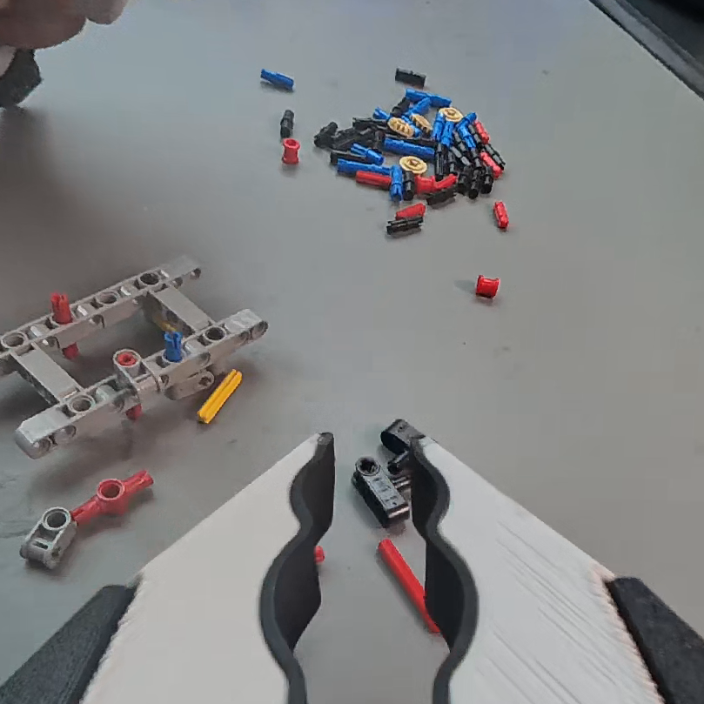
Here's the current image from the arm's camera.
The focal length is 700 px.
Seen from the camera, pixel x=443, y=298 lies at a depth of 29.0 cm.
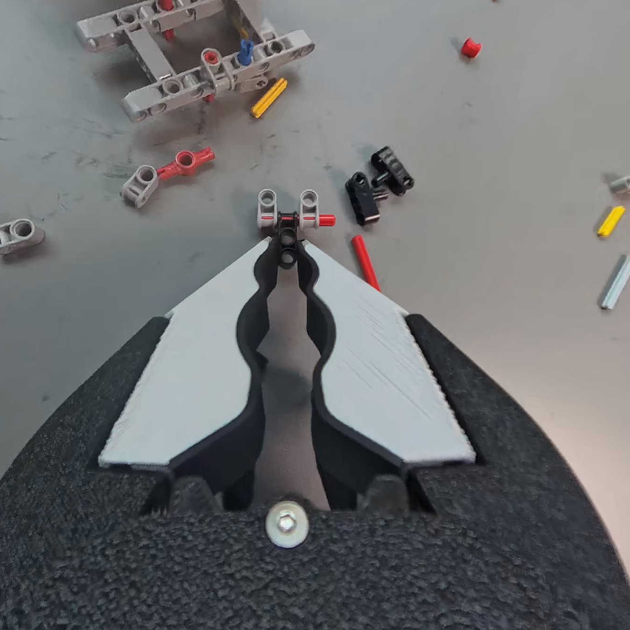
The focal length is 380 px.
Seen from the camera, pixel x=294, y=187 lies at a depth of 16.2 cm.
